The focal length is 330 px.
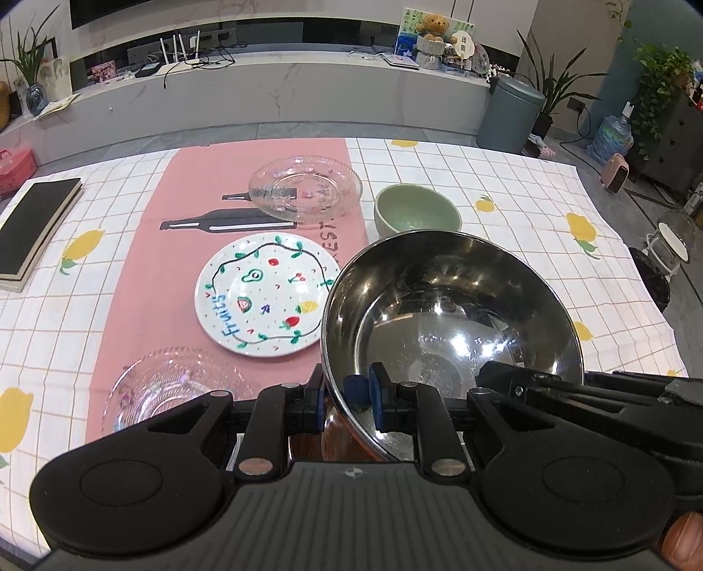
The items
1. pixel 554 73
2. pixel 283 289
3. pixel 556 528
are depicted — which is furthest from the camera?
pixel 554 73

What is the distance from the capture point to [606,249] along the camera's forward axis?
464 mm

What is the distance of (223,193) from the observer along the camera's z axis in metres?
0.41

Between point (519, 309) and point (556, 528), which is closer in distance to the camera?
point (556, 528)

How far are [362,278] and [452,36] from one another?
1765mm

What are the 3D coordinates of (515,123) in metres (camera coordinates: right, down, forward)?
(0.775, -0.813, 1.274)

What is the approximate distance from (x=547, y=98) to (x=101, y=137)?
2423 millimetres

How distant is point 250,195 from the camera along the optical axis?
1.324 ft

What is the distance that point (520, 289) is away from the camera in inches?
6.80

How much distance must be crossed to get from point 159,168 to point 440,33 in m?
1.52

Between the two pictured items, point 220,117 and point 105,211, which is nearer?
point 105,211

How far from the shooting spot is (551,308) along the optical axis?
0.518ft

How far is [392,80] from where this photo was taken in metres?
1.27

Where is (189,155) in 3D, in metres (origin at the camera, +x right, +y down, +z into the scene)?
(-0.275, -0.232, 0.468)

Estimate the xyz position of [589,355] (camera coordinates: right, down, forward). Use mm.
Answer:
(297, 78, 327)

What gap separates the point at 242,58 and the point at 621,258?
160.6 cm

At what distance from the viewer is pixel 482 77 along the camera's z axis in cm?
138.8

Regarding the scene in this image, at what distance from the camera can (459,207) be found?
452 mm

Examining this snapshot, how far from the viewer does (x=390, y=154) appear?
1.697 feet

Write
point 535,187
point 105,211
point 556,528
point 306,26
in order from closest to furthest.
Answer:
point 556,528 → point 105,211 → point 535,187 → point 306,26

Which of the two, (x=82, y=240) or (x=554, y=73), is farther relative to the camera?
(x=554, y=73)

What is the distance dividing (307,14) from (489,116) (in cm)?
103.4

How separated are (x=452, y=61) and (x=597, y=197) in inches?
44.32
